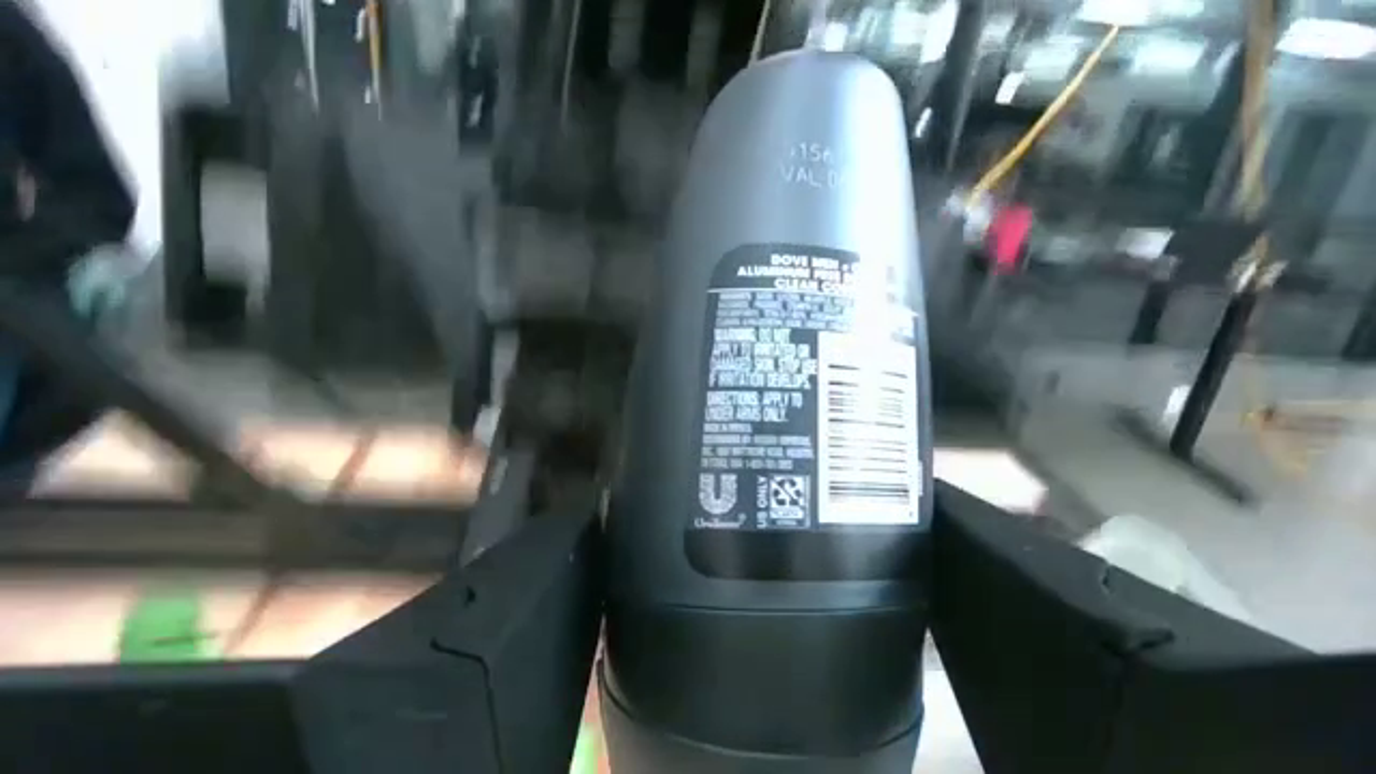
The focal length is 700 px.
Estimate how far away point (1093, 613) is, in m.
0.06
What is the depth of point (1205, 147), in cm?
301.5
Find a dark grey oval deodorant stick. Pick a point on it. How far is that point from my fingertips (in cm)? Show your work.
Where the fingertips would meet: at (772, 507), depth ≈ 10.9 cm
Dark grey oval deodorant stick: at (770, 493), depth ≈ 8.1 cm
Ahead = object depth − fingertip depth = 8.1 − 10.9 = -2.8 cm
Right of the fingertips ≈ -0.3 cm
Down from the fingertips ≈ -0.6 cm
Total distance = √(ahead² + right² + down²) = √((-2.8)² + (-0.3)² + (-0.6)²) = 2.9 cm
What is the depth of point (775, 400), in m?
0.08
